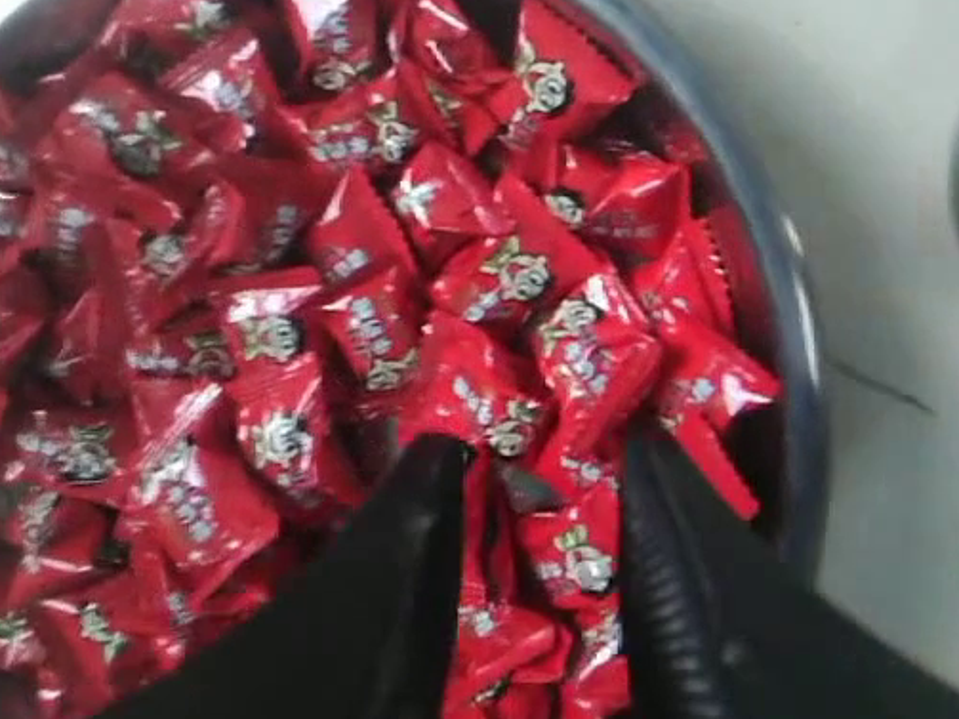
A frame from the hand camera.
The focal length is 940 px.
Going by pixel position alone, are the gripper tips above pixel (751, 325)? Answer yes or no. no
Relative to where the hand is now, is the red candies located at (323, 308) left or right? left
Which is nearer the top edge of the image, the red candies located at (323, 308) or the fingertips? the red candies located at (323, 308)
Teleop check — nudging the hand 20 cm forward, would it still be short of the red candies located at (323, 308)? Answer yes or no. no
